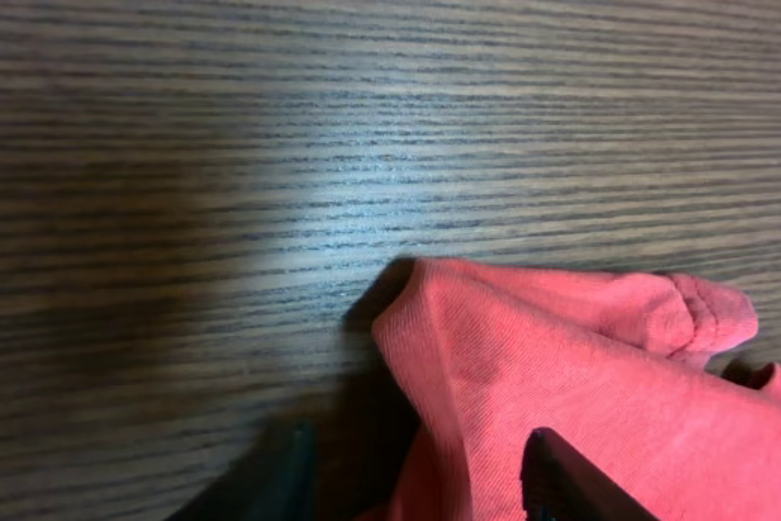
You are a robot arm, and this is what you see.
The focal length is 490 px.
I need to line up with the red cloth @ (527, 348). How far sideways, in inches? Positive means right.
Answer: +1.0
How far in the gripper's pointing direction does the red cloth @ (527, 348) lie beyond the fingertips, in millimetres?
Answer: 22
